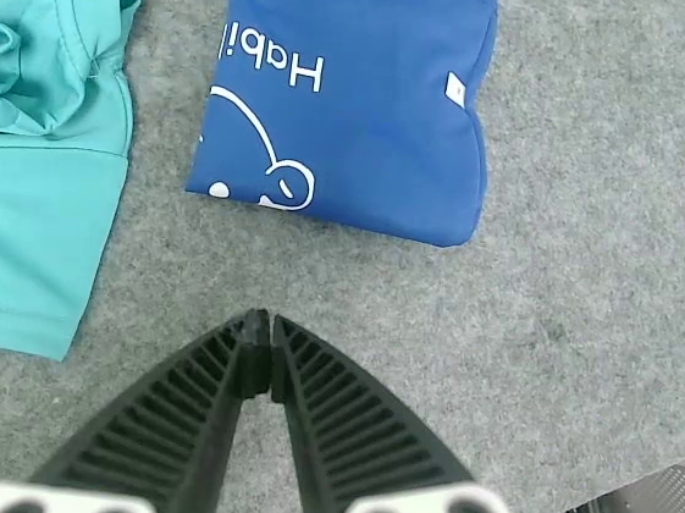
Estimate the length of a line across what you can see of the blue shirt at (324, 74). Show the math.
Real span: about 14.3 cm
Edges: (219, 52), (474, 106)
Span in the image = sqrt((474 - 219)^2 + (106 - 52)^2) = 261 px
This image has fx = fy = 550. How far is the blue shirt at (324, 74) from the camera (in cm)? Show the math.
Depth = focal length * real span / span in the image = 550 * 14.3 / 261 = 30.1 cm
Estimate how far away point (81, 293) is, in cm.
26.2
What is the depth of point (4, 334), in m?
0.25
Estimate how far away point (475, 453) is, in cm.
31.5
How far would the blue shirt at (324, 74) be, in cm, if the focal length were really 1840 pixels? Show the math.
Depth = focal length * real span / span in the image = 1840 * 14.3 / 261 = 100.8 cm
